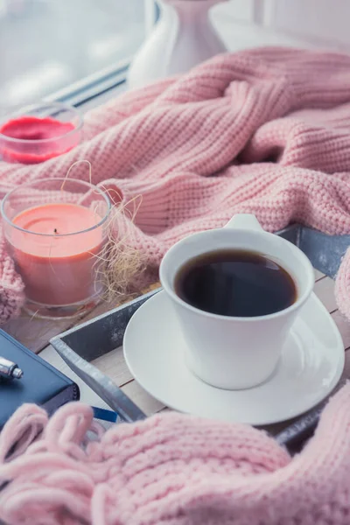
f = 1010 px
Estimate the actual length of the black coffee in cup at (235,283). Tell me briefly. -> Estimated 0.081 metres.
What's the depth to the pink candle at (57,253)? Tell me briefly. -> Estimated at 0.758 metres.
How wide is the white coffee cup at (236,336), so I know how far to open the claw? Answer in a sentence. -> I'd estimate 0.112 metres.
Tell me if the pink candle at (57,253) would slide into a 0.2 metres opening without touching the sides. Return a boolean. -> true
